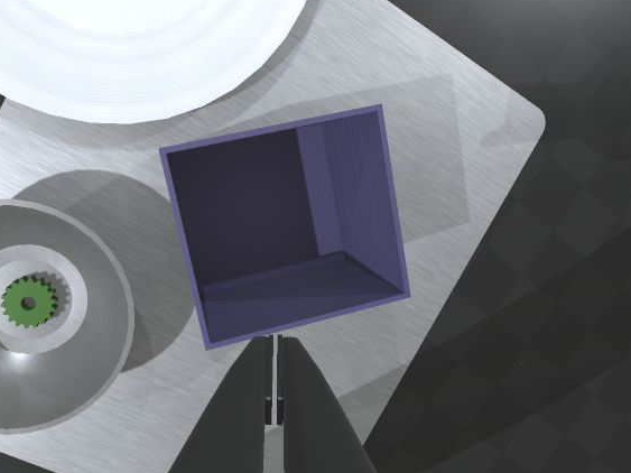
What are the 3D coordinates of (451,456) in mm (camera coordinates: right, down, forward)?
(92, 151, 370)

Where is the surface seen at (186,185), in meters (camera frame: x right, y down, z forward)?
(-0.073, -0.029, 0.289)

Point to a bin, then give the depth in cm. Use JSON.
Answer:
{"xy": [287, 223], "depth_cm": 30.9}

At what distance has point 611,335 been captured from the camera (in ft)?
1.285

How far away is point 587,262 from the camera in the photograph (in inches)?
14.83

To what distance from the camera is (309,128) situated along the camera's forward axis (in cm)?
30.5

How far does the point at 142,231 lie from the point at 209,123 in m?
0.071

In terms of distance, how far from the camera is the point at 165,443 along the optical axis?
12.21 inches

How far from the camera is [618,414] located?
40.4cm

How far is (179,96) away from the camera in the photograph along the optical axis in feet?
0.882

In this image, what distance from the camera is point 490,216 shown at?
1.148ft

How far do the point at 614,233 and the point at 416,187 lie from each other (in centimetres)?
15.1

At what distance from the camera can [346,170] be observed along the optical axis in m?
0.282

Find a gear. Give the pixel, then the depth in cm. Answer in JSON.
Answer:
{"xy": [25, 311], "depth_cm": 26.5}

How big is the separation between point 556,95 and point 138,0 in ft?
0.853

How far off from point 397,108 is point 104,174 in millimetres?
175
